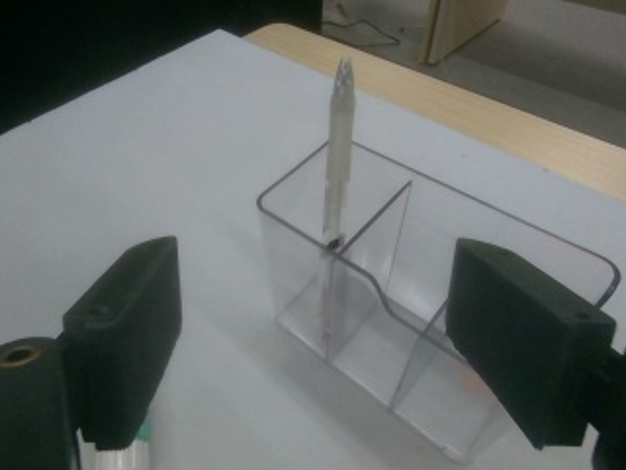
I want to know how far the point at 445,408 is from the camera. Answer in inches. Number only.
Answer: 7.3
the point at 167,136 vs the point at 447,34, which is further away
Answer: point at 447,34
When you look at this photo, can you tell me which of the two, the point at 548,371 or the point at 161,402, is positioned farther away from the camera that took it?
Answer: point at 161,402
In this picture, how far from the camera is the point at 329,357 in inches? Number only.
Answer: 9.3
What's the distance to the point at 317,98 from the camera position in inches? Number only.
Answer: 16.5
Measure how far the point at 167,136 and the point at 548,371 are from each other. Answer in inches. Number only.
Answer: 14.6
